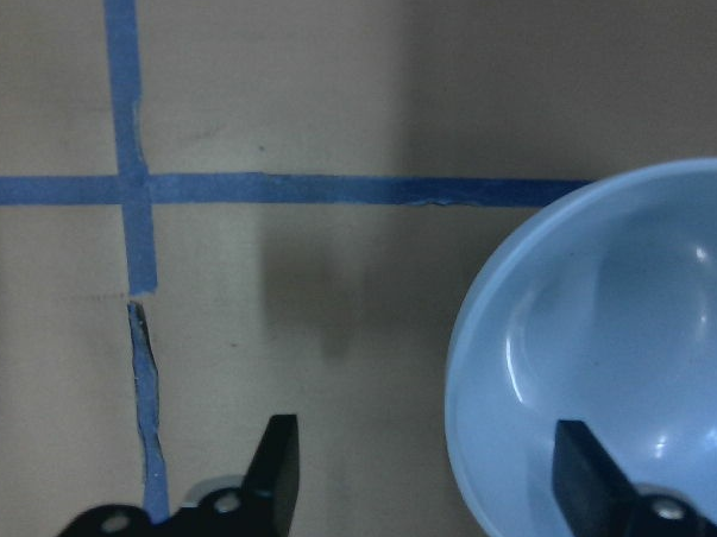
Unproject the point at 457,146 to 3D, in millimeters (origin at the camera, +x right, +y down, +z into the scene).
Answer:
(34, -42, 190)

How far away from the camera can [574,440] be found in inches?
5.44

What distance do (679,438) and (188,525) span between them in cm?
17.6

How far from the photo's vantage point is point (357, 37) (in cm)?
18.0

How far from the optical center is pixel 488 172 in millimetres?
192

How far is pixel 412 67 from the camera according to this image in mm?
183

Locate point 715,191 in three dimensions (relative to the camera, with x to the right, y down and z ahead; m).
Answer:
(0.103, -0.022, 0.157)

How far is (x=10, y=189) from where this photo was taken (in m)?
0.19

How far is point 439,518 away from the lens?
227 millimetres

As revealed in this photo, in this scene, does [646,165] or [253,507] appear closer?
[253,507]

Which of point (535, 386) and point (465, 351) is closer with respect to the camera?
point (465, 351)

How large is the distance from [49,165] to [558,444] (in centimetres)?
18.2

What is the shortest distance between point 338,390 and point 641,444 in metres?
0.12

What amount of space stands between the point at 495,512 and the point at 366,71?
14.6cm

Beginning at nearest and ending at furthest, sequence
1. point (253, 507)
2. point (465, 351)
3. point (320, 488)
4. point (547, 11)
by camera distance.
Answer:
point (253, 507)
point (465, 351)
point (547, 11)
point (320, 488)

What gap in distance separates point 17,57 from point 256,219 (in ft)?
0.30

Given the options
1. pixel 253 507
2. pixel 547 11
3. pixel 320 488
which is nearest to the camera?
pixel 253 507

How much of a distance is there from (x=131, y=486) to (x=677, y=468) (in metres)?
0.20

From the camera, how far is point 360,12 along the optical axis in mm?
178

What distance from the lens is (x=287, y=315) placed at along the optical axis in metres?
0.20

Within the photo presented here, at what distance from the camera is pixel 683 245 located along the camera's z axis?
0.18m

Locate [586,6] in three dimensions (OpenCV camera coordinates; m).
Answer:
(0.075, -0.087, 0.180)

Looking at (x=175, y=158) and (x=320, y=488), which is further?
(x=320, y=488)
